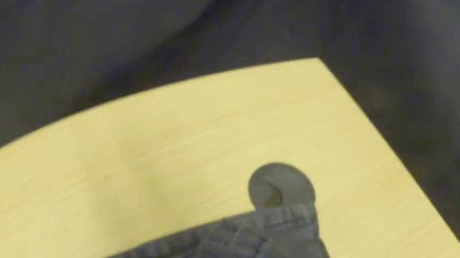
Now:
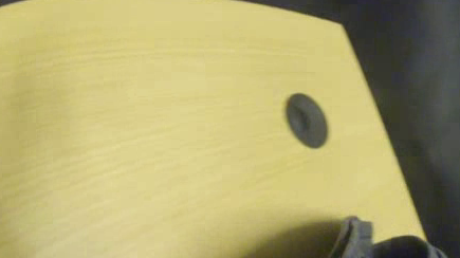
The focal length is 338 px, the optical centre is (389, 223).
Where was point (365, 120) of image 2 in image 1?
[370, 161]
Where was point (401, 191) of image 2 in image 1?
[439, 231]
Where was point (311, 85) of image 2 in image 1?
[285, 146]
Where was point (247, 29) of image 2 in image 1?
[193, 111]
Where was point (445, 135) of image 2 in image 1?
out of view
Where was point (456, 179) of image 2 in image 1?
out of view
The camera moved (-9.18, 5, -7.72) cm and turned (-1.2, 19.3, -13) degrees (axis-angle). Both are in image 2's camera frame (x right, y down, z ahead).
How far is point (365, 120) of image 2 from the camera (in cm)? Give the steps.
Same point in image 1: (370, 161)
Lens distortion: too large to triangulate
Depth by eye ≈ 45.2 cm
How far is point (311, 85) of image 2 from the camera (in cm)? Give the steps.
Same point in image 1: (285, 146)
Lens distortion: too large to triangulate
Depth by eye ≈ 35.3 cm
